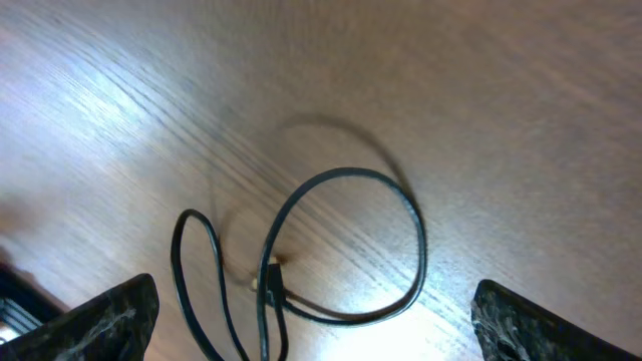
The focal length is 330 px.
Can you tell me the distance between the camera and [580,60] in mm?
170

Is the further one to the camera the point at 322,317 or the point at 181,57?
the point at 322,317

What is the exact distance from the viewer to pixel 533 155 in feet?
0.628

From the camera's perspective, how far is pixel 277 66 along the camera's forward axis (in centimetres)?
22.1

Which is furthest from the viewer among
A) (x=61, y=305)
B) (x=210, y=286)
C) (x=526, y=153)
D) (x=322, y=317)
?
(x=61, y=305)

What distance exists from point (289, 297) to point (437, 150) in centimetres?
17.6

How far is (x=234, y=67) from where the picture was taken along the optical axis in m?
0.230

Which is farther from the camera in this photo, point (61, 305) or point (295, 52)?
point (61, 305)

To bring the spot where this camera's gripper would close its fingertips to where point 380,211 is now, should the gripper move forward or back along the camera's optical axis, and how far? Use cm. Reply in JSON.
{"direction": "forward", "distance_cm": 13.7}

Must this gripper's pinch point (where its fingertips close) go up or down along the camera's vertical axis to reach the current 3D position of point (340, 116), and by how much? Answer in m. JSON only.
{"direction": "up", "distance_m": 0.077}

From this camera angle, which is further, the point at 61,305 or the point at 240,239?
the point at 61,305

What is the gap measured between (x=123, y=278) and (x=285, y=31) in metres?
0.308

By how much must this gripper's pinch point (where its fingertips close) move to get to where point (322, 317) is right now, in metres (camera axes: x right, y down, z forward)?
(0.004, 0.085, 0.187)

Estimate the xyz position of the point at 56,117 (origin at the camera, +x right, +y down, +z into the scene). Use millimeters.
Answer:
(-242, -57, 299)

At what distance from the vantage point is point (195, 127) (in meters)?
0.256

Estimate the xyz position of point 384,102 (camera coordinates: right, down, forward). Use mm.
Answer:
(42, -49, 207)

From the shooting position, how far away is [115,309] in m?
0.076

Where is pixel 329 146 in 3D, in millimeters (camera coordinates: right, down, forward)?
(8, -22, 228)

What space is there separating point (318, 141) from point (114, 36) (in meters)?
0.181

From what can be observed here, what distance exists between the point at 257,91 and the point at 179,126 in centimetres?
7.7

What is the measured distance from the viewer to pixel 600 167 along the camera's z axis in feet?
0.601

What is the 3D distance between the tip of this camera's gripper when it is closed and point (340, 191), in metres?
0.145

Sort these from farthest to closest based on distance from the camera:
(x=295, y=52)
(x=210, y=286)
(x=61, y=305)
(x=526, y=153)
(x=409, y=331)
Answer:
(x=61, y=305), (x=210, y=286), (x=409, y=331), (x=295, y=52), (x=526, y=153)

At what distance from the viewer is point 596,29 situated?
0.164 metres

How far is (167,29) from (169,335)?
1.025ft

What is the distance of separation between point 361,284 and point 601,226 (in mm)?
159

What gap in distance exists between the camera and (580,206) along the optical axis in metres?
0.193
